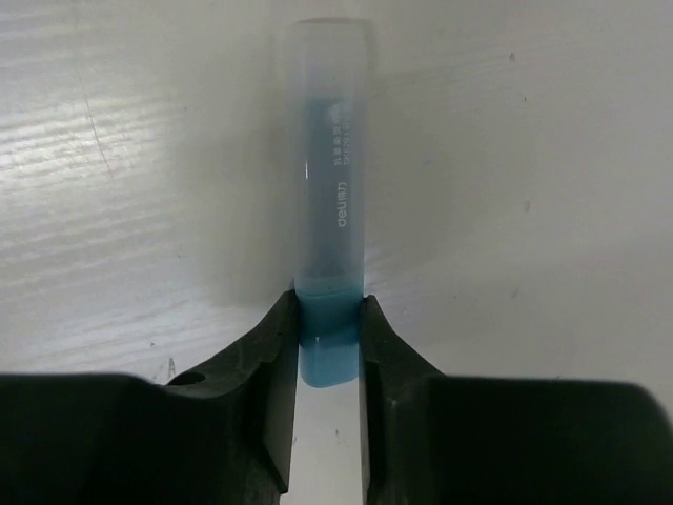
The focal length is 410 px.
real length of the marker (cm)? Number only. 11.8
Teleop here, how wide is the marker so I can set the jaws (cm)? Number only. 2.1
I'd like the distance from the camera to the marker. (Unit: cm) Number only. 11.5
